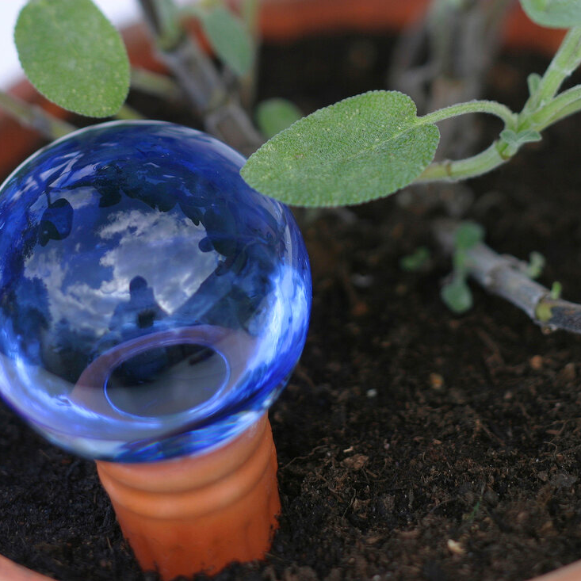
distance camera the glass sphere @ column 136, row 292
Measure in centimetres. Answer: 26.9cm.
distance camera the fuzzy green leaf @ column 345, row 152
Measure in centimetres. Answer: 29.1cm.
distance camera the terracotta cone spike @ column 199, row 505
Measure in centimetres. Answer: 29.6cm.
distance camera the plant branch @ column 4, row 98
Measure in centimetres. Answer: 38.0cm.
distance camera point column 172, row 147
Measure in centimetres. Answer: 29.5cm.
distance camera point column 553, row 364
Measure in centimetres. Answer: 36.3cm.
